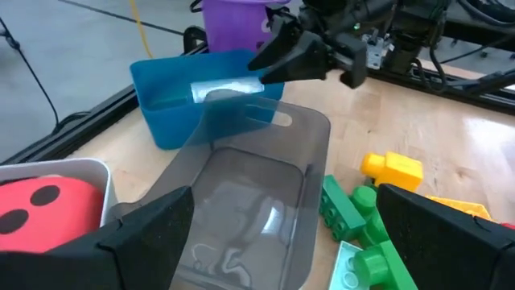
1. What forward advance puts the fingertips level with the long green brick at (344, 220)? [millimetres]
The long green brick at (344, 220) is 110 mm ahead.
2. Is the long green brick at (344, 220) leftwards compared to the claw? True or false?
false
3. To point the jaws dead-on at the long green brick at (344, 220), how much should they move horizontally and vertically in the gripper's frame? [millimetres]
The sideways and vertical offset from the gripper's axis to the long green brick at (344, 220) is 69 mm right and 92 mm down.
